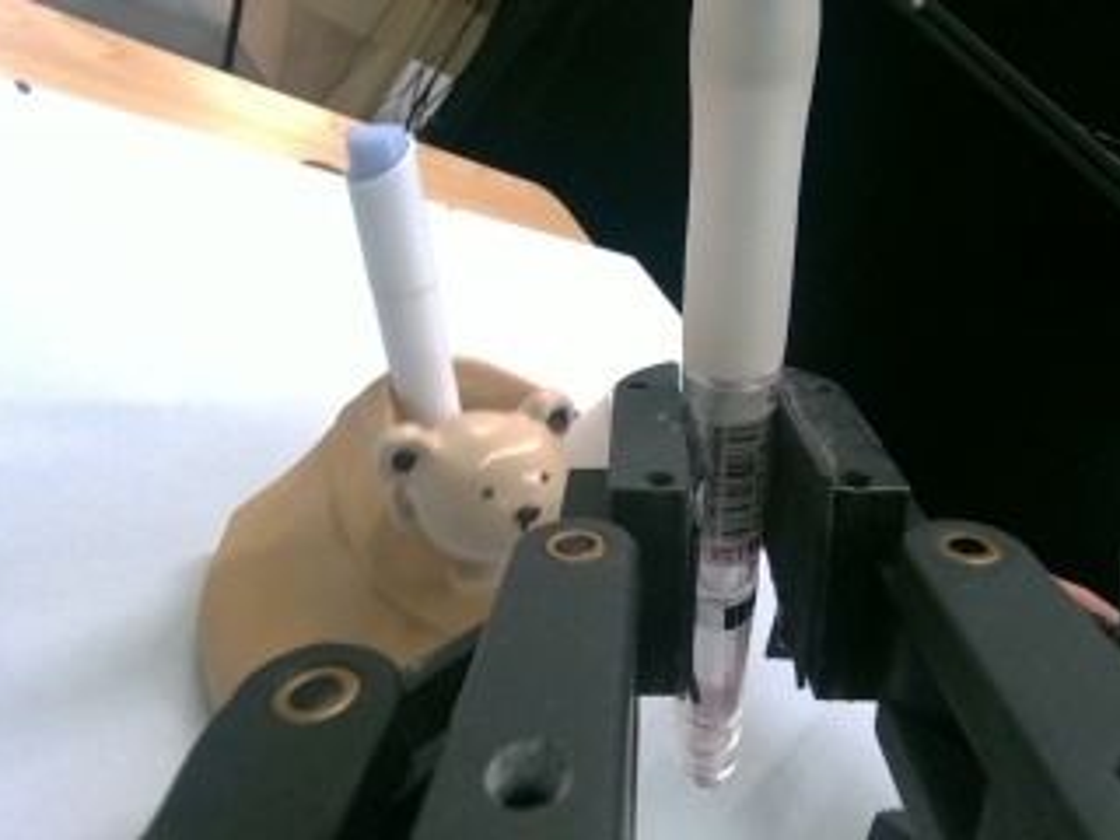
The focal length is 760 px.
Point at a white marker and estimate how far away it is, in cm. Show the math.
Position in the image: (400, 278)
Opposite edges: (370, 277), (436, 266)
Size in pixels = √((436 − 370)² + (277 − 266)²) = 67 px
Actual size ≈ 1.2 cm
Distance = focal length × actual size / size in pixels = 760 × 1.2 / 67 = 13.6 cm
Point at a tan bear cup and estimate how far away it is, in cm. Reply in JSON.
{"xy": [341, 526], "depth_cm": 14.7}
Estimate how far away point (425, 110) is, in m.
1.692
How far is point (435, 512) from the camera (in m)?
0.125
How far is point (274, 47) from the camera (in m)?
1.833
